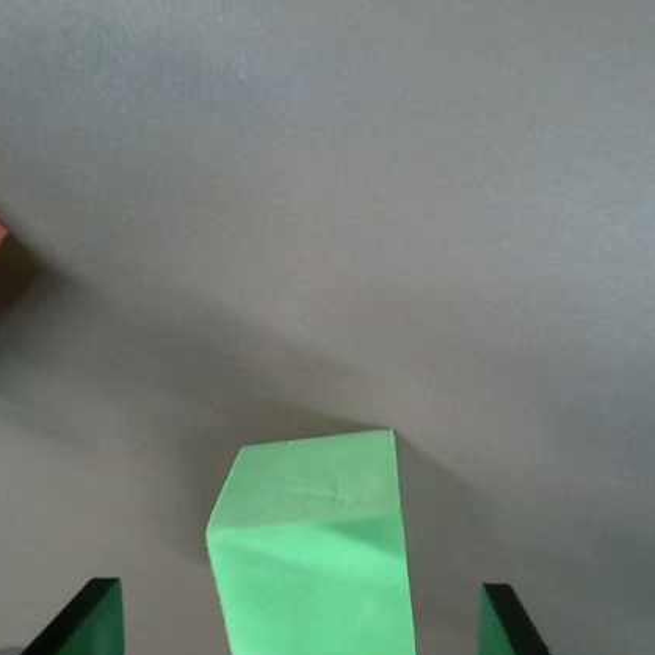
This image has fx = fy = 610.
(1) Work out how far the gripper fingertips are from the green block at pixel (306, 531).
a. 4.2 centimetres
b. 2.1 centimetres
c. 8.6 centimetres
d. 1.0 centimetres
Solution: b.
